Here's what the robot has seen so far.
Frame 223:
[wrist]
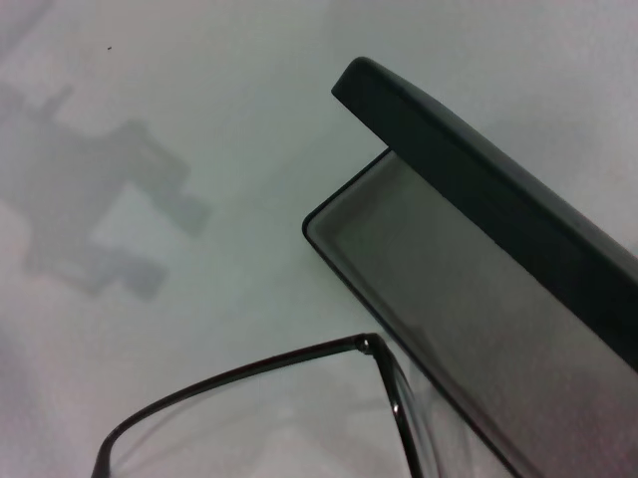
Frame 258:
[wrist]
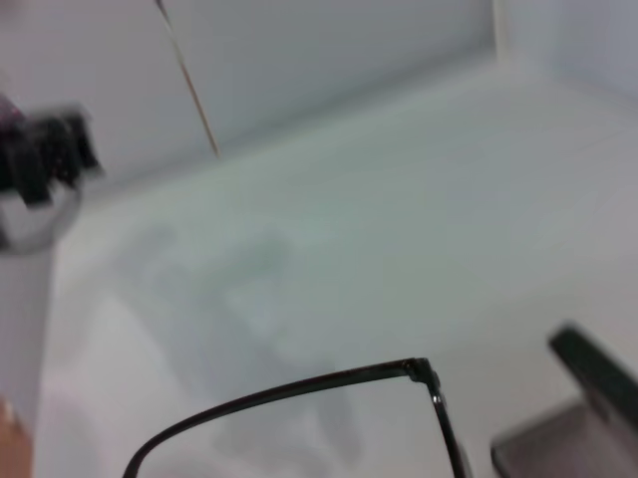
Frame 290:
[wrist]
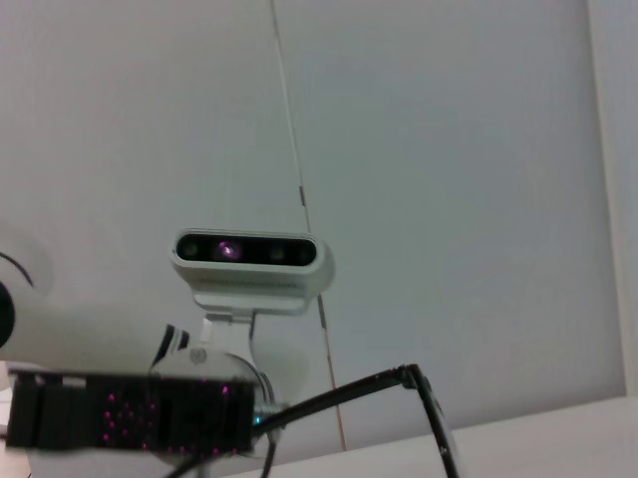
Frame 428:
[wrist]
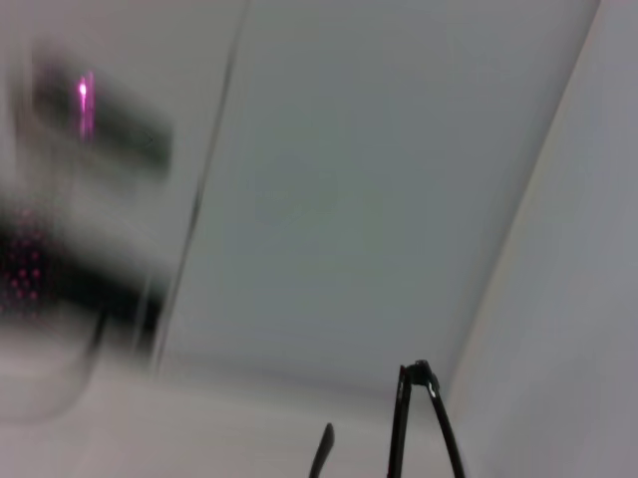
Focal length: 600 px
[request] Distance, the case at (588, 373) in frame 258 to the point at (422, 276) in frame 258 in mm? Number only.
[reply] 197
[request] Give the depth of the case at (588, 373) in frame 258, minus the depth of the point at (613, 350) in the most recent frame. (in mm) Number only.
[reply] -203
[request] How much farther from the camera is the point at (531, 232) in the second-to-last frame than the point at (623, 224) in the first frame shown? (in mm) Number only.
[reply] 452
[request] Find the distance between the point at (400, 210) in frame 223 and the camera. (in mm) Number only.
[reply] 255
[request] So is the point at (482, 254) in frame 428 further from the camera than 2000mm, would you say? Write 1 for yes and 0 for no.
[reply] 0
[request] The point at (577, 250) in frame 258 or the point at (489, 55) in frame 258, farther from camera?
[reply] point at (489, 55) in frame 258
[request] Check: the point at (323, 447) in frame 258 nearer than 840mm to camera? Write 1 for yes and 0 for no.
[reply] 1
